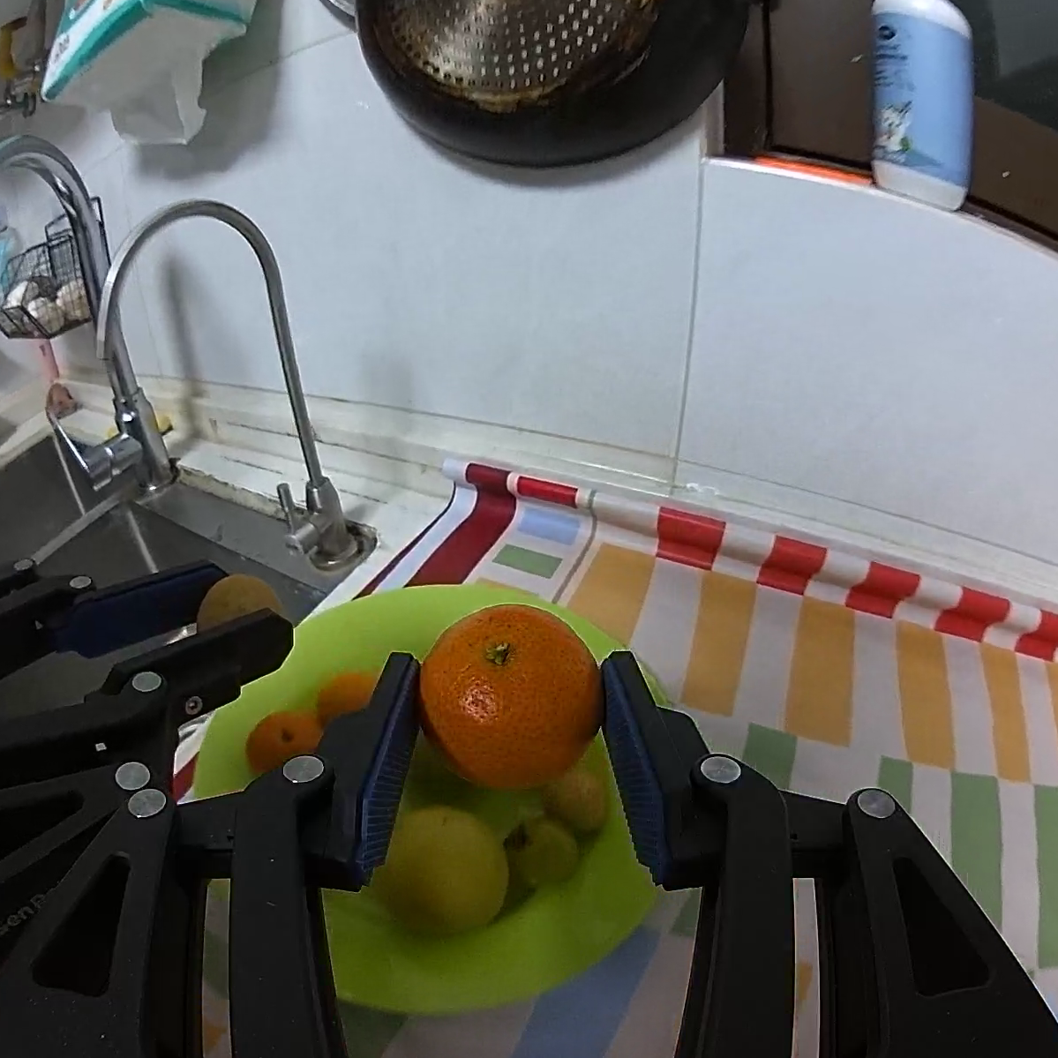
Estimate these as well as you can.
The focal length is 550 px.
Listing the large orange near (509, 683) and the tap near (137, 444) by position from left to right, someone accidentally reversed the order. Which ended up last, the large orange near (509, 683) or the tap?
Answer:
the tap
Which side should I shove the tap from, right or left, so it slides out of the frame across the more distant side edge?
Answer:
left
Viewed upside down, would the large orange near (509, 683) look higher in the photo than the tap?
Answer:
yes
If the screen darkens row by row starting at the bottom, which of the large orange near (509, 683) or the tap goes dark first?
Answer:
the large orange
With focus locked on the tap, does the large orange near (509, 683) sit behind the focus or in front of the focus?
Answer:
in front of the focus
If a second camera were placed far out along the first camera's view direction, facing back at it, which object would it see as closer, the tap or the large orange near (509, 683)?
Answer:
the tap
